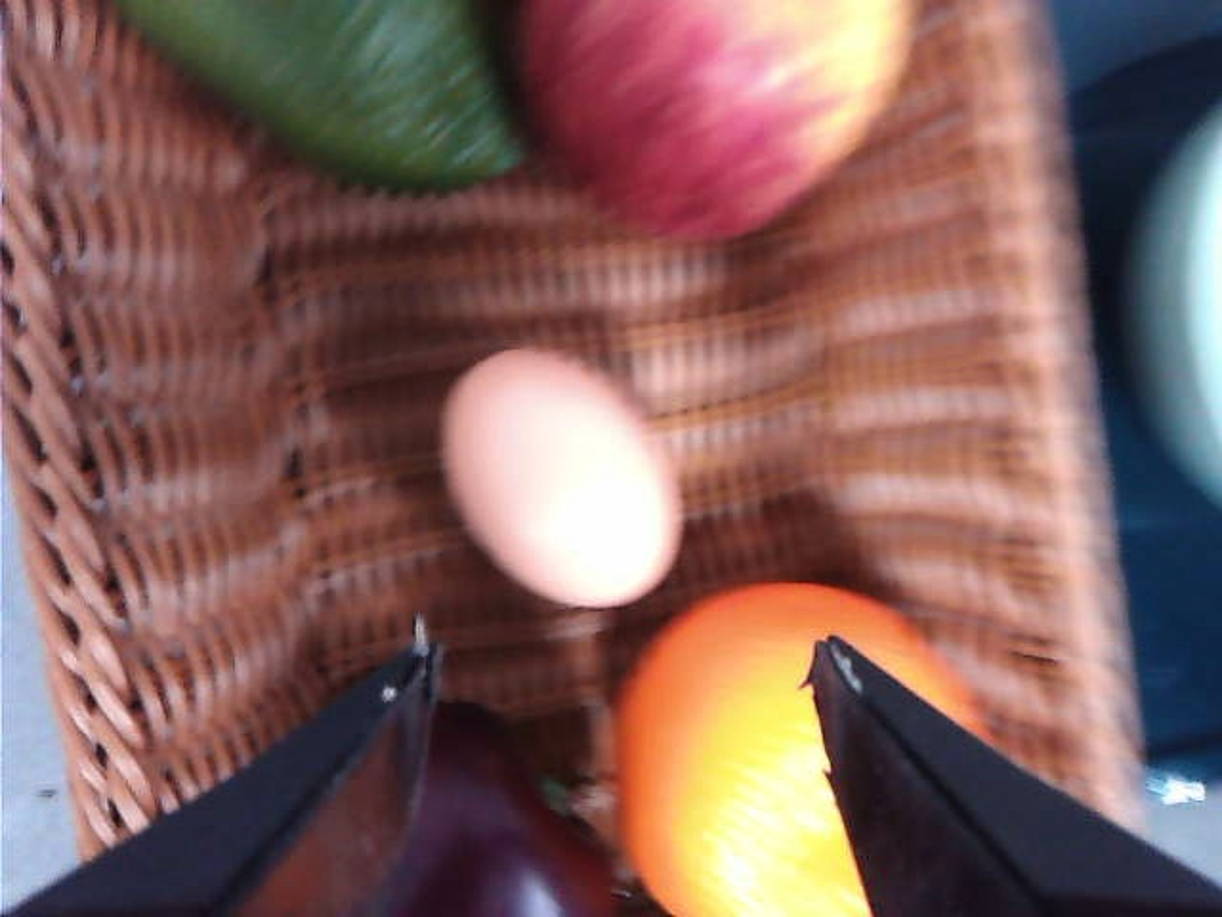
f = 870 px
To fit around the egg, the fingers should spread 4 centimetres.
